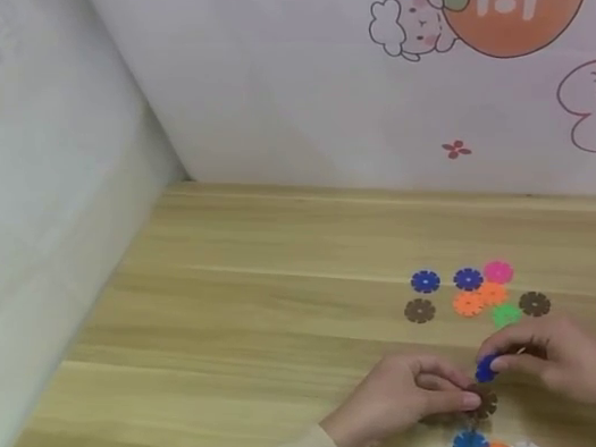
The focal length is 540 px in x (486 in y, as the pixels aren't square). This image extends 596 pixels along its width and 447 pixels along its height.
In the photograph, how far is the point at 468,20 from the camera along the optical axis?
0.487 m

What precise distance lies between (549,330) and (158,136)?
57.1cm

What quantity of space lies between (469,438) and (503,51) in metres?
0.401

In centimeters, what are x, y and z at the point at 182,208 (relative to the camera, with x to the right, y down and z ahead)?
(-15.2, -2.3, 75.8)

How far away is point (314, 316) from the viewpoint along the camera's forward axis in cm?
60.1

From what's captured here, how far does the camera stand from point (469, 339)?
539mm

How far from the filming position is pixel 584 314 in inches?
20.99

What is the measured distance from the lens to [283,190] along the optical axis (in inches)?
29.23

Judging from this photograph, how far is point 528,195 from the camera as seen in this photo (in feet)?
2.190

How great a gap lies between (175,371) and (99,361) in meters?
0.086

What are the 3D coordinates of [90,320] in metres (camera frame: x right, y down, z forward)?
(-0.229, 0.121, 0.644)

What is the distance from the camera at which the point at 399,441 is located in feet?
1.585

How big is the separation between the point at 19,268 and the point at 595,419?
21.72 inches

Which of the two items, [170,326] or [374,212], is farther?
[374,212]

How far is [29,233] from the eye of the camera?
0.557 metres

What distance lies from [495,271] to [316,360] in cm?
22.7

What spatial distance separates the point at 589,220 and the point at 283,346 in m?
0.395

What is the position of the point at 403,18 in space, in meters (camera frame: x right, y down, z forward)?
(0.101, -0.217, 0.503)

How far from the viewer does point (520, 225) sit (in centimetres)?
62.9
